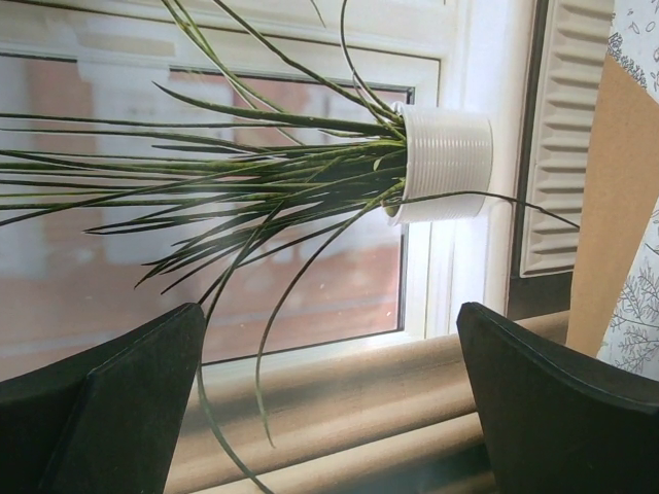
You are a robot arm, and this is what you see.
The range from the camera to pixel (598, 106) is 0.22 m.
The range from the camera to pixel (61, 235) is 0.13 m.
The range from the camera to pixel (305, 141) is 0.16 m.
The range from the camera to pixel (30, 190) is 0.13 m.
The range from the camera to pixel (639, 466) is 0.06 m.
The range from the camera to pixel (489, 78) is 0.19 m.
